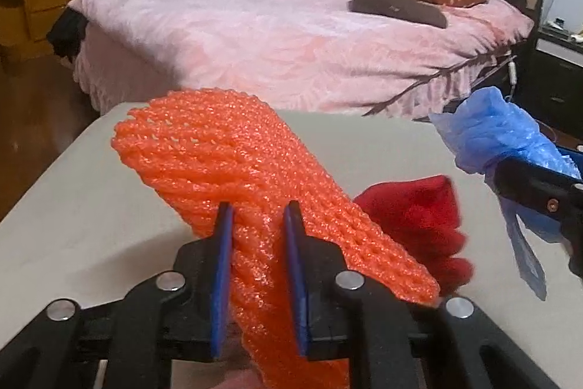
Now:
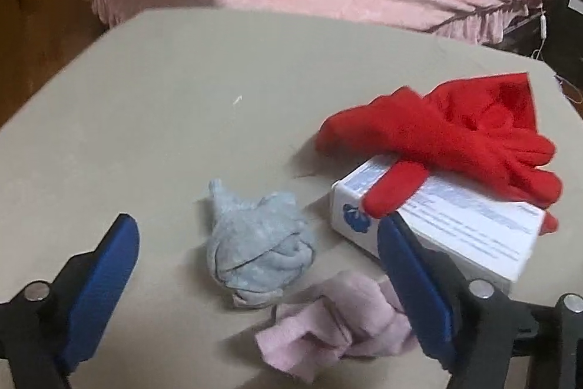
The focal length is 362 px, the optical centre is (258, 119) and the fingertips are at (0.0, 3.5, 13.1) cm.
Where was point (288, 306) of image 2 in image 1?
[231, 371]
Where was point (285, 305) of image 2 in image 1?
[229, 371]
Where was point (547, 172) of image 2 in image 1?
[460, 259]
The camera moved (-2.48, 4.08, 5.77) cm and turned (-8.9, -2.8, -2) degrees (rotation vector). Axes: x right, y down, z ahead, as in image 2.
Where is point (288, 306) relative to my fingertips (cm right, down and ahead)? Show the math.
In image 1: (231, 371)
Lens distortion: too large to triangulate
Depth by eye ≈ 15.1 cm
Right of the camera ≈ 1.4 cm
Down from the camera ≈ 8.6 cm
From the fingertips = (right, down, depth) - fingertips = (1.4, 8.6, 15.1) - (0.0, 3.5, 13.1) = (1.4, 5.1, 2.0) cm
Would the fingertips close on that exact spot? no
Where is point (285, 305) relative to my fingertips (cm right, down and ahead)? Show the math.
In image 1: (229, 371)
Lens distortion: too large to triangulate
Depth by eye ≈ 15.2 cm
Right of the camera ≈ 1.3 cm
Down from the camera ≈ 8.6 cm
From the fingertips = (right, down, depth) - fingertips = (1.3, 8.6, 15.2) - (0.0, 3.5, 13.1) = (1.3, 5.1, 2.1) cm
Would the fingertips close on that exact spot? no
